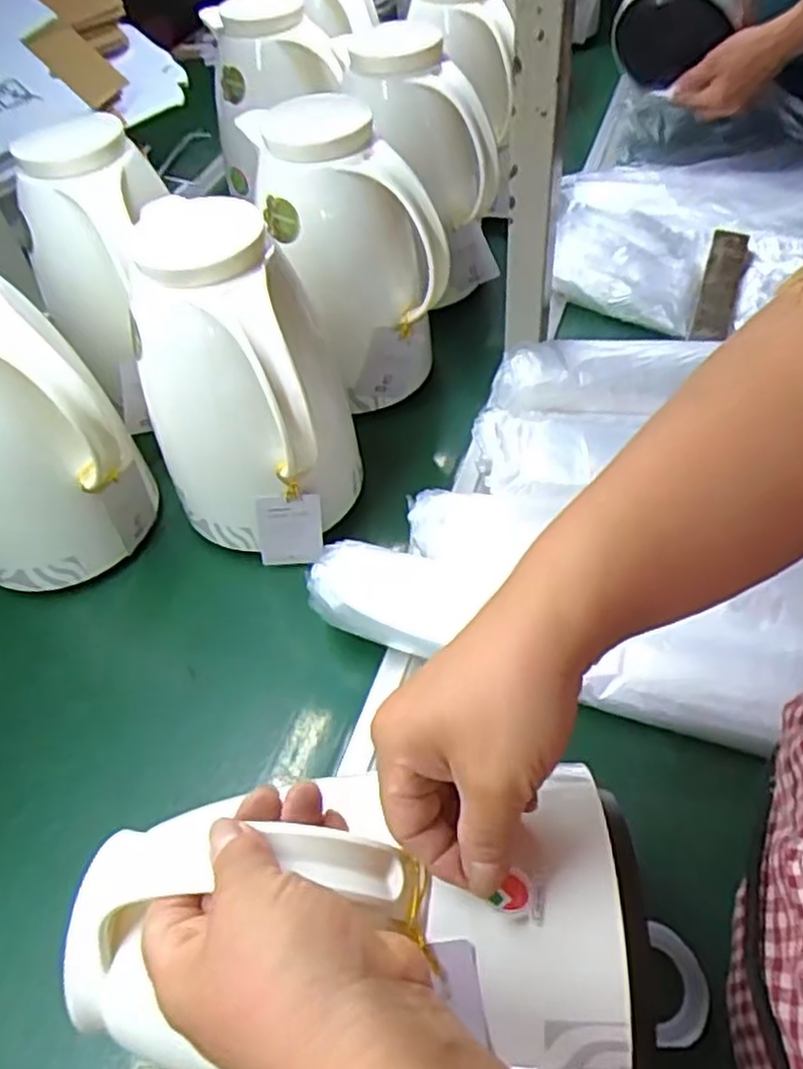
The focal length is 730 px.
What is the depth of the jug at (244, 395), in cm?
55.7
